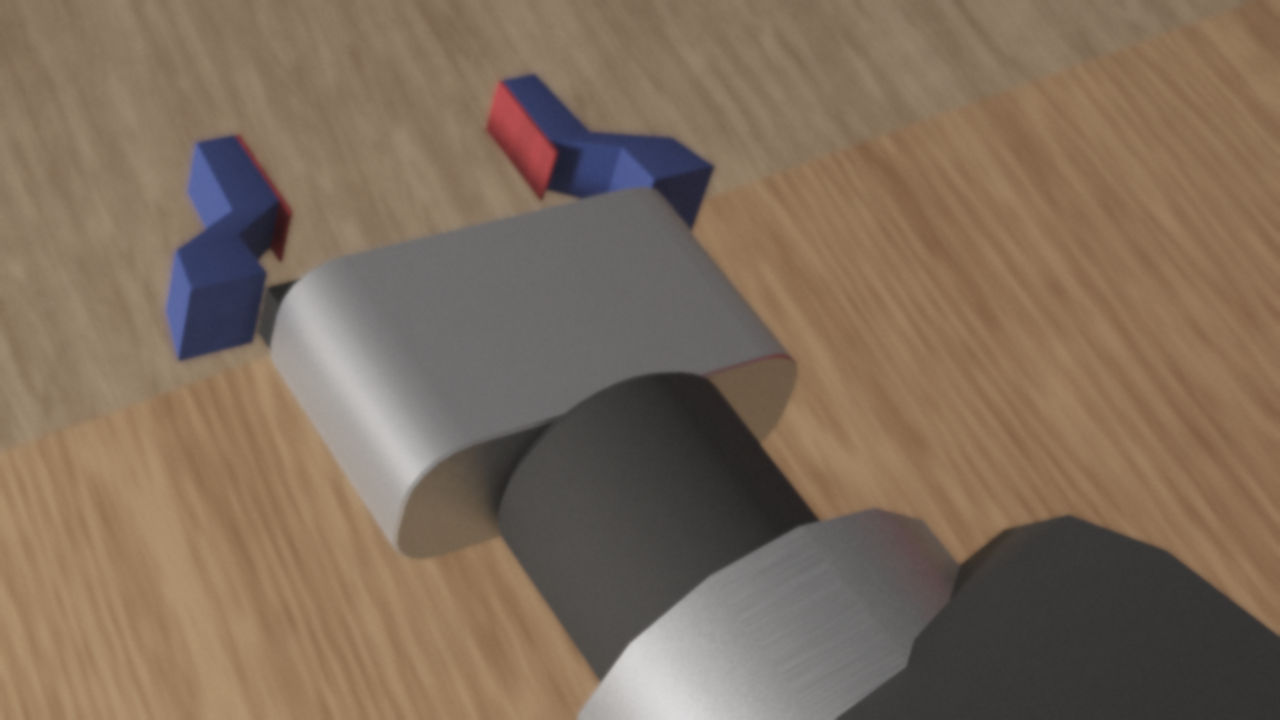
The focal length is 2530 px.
The camera sees the point at (975, 538) at a depth of 0.94 m.
For the point at (11, 243) versus the point at (374, 337), the deeper object is the point at (11, 243).
The Euclidean distance from the point at (27, 0) to the point at (11, 243) measures 0.33 m.
The distance from the point at (470, 609) to the point at (374, 337) is 0.45 m.
From the point at (746, 408) to the point at (96, 163) it is 1.85 m.
The point at (27, 0) appears at a camera distance of 2.45 m.
The image puts the point at (96, 163) at a depth of 2.29 m.
